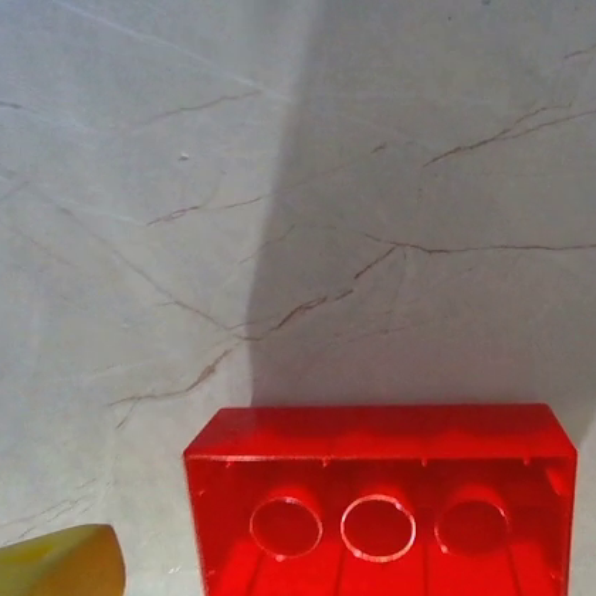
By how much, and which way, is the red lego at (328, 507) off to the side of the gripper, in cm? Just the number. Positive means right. -0.8
